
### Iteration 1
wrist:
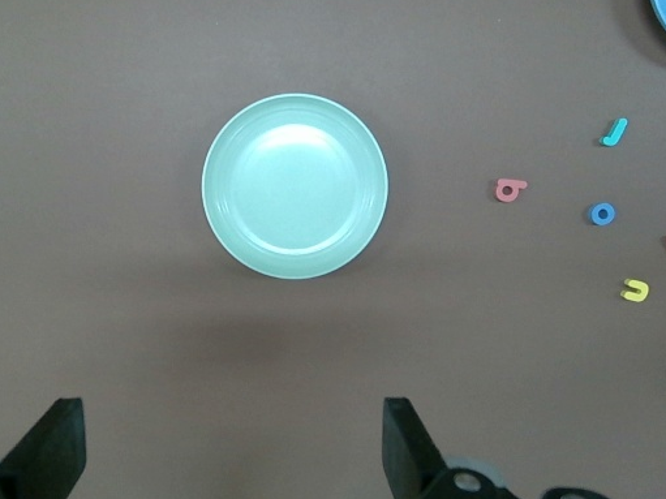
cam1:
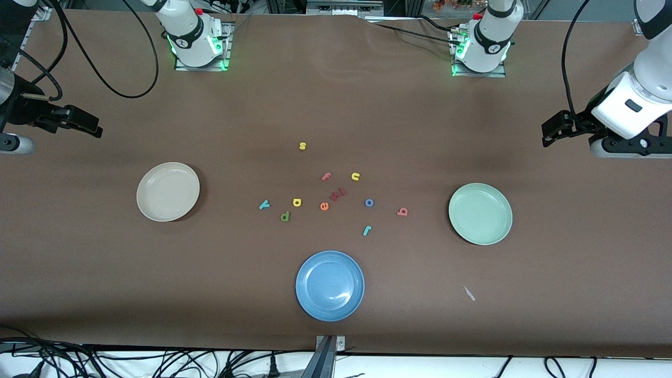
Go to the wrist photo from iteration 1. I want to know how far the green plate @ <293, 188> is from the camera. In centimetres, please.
55.8

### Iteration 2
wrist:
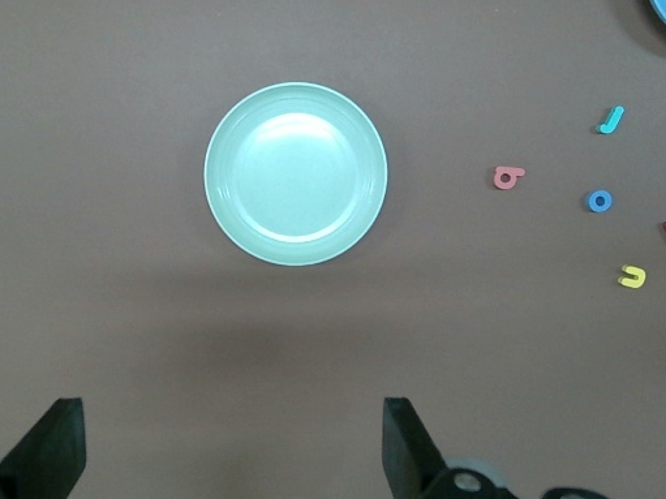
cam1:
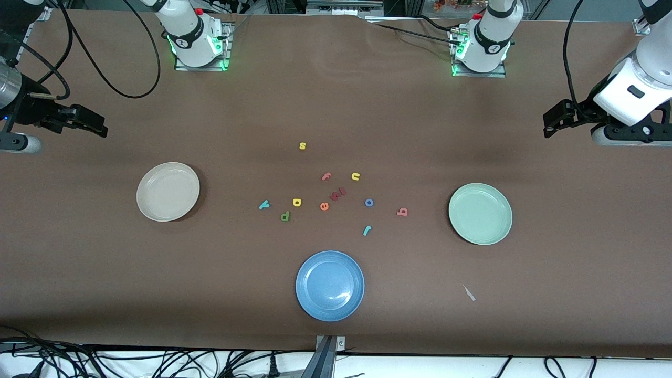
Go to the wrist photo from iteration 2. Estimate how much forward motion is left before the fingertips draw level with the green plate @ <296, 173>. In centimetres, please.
41.0
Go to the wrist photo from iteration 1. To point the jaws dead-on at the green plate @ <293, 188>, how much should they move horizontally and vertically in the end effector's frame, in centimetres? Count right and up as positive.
[3.9, 6.0]

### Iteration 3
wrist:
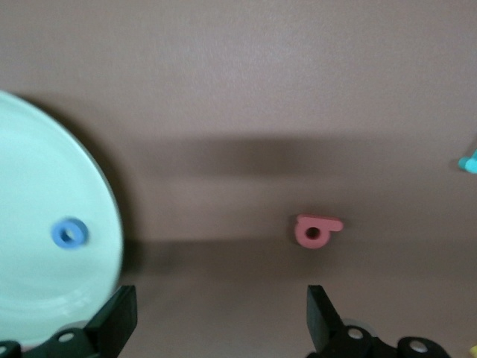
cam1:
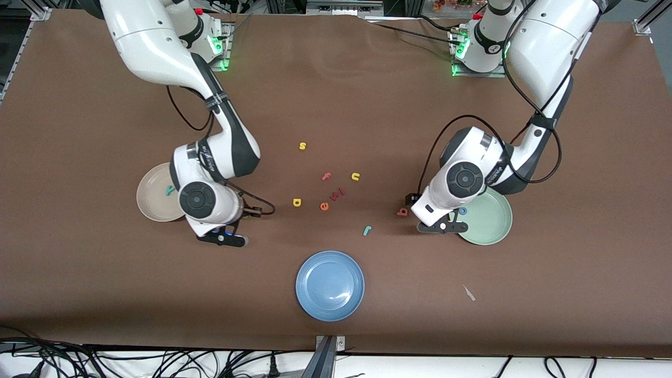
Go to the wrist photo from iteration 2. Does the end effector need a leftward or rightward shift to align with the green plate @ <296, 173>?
right
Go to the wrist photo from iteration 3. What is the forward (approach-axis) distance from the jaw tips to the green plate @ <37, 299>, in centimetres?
7.1
